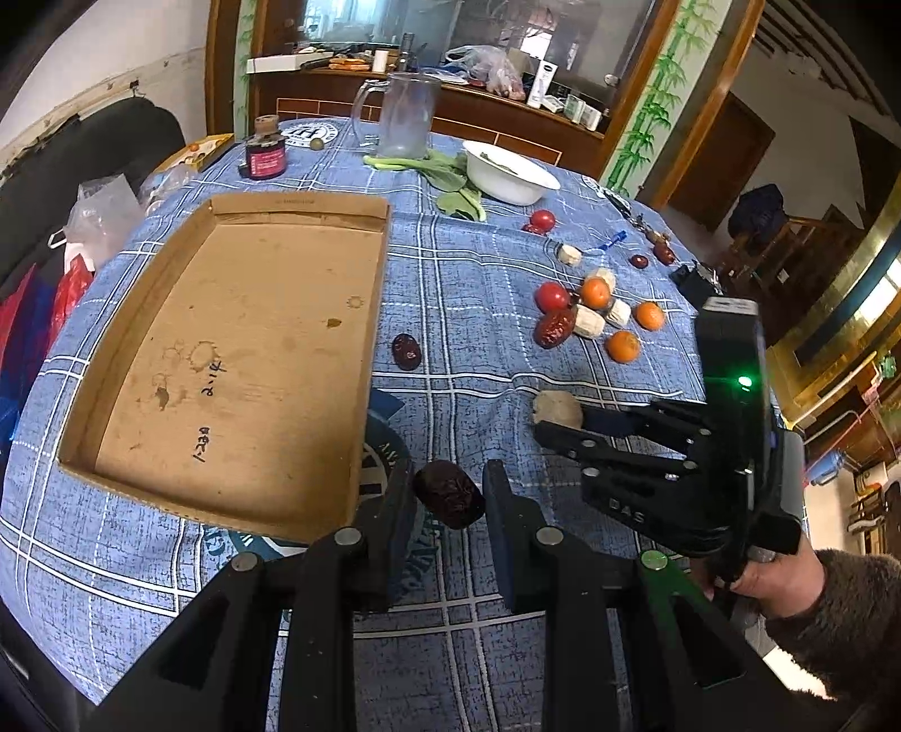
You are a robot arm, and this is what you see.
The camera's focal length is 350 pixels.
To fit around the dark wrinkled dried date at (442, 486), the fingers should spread 1.8 centimetres.
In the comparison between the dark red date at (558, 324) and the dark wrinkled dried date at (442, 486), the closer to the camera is the dark wrinkled dried date.
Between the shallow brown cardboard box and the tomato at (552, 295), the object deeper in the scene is the tomato.
